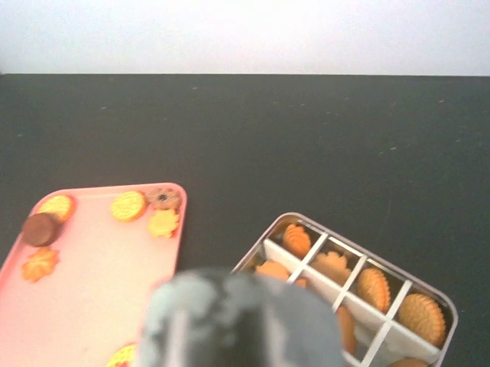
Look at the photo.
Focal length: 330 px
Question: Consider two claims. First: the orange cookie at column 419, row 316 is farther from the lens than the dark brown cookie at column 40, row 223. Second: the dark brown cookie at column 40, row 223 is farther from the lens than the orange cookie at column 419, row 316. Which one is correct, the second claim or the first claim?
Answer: The second claim.

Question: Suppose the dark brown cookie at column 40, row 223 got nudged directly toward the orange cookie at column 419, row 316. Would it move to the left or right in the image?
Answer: Right.

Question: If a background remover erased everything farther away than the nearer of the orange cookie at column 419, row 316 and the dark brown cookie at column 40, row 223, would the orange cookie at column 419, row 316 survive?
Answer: Yes.

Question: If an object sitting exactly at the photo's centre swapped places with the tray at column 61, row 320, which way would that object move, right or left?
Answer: Left.

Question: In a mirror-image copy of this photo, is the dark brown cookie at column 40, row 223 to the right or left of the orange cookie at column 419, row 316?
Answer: Right.

